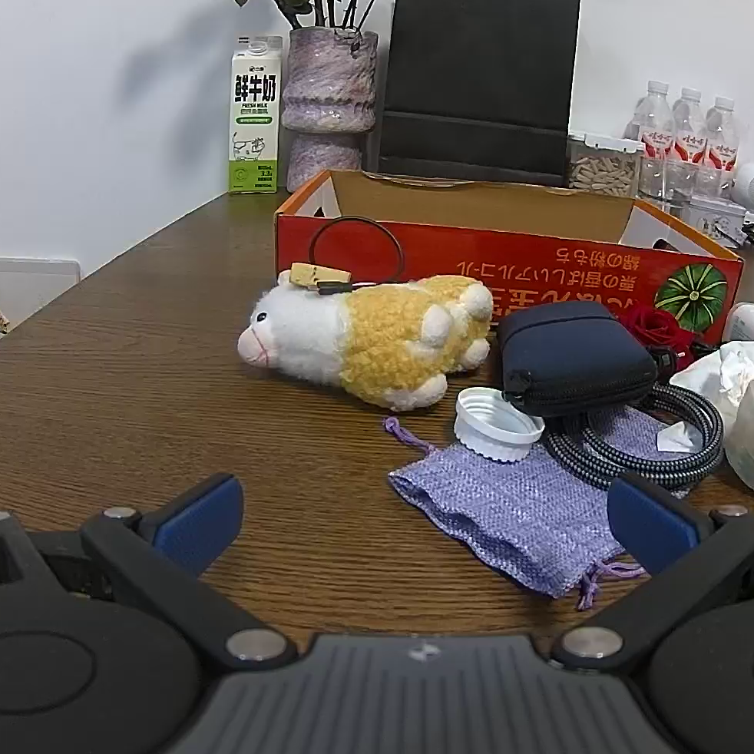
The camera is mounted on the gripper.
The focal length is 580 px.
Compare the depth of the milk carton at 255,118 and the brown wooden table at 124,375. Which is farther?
The milk carton, by depth.
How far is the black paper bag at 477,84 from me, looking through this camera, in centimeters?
72.2 centimeters or so.
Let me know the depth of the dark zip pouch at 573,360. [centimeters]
25.3 centimeters.
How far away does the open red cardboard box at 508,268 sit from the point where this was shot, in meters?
Roughly 0.365 meters.
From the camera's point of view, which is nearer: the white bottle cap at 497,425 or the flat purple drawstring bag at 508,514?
The flat purple drawstring bag, it seems.
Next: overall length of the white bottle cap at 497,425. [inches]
About 1.5 inches, I think.
